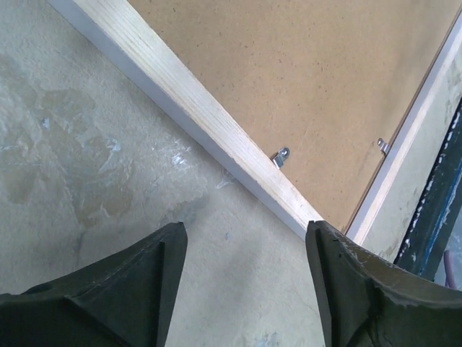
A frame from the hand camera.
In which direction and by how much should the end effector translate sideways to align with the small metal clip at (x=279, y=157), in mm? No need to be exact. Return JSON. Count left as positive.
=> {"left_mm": -17}
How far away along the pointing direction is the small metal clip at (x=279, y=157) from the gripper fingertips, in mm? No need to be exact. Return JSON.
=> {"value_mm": 57}
